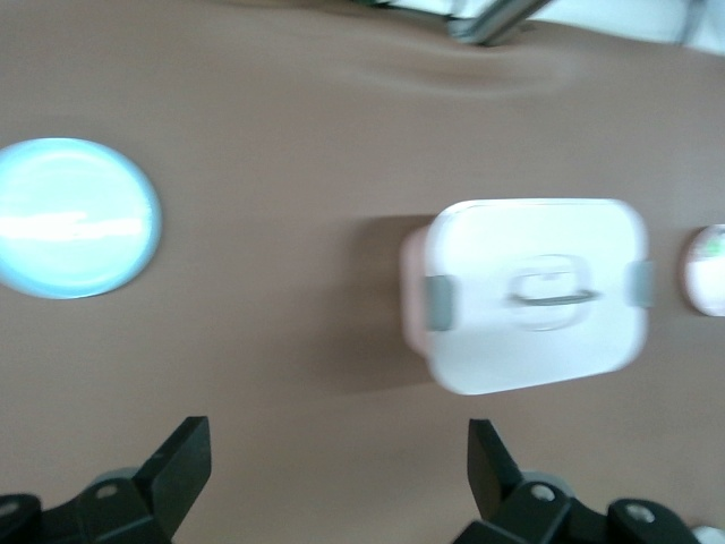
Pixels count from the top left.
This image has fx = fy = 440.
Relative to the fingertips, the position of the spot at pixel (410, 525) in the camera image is lower.
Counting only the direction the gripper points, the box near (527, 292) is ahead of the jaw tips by 39cm.
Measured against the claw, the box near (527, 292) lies right.
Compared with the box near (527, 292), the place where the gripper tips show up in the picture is lower.
